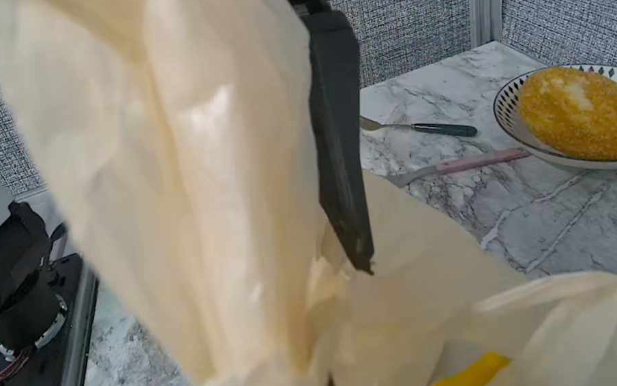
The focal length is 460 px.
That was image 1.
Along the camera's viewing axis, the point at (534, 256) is 0.485 m out.
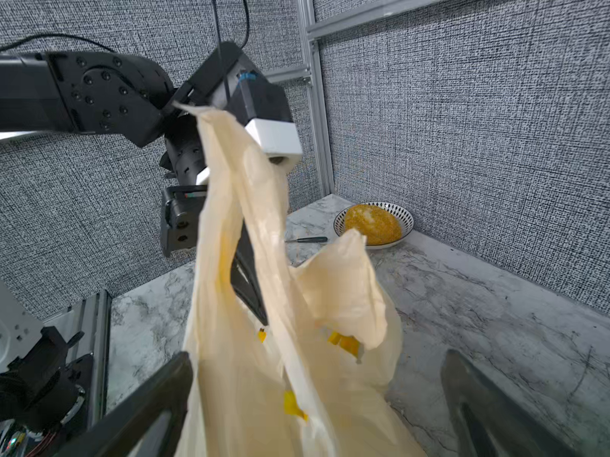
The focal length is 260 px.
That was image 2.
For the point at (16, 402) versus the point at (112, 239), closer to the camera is the point at (16, 402).
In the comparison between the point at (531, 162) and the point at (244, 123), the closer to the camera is the point at (244, 123).
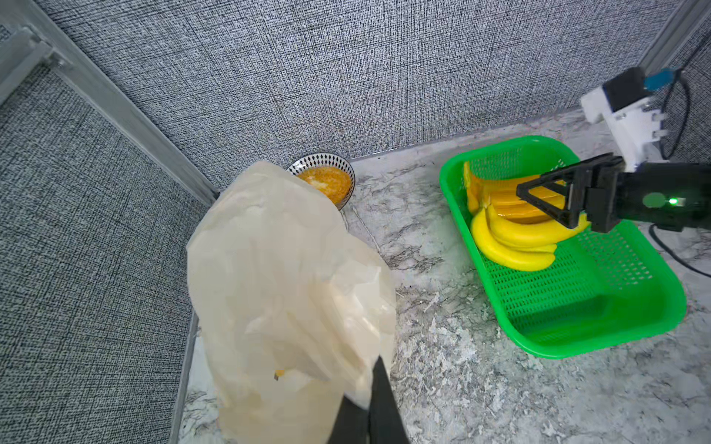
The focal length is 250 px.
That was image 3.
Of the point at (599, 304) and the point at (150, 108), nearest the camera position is the point at (599, 304).
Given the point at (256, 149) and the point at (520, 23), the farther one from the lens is the point at (256, 149).
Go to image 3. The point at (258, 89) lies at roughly 0.538 m from the camera.
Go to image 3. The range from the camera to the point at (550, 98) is 0.655 m.
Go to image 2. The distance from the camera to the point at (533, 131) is 0.406 m.
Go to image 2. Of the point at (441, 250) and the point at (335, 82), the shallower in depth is the point at (441, 250).
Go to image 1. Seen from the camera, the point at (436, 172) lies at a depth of 0.612 m.
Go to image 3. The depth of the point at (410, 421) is 0.403 m.
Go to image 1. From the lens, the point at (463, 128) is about 0.655 m away.
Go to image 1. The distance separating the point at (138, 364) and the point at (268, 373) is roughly 0.481 m.
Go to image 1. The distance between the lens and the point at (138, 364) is 0.499 m.
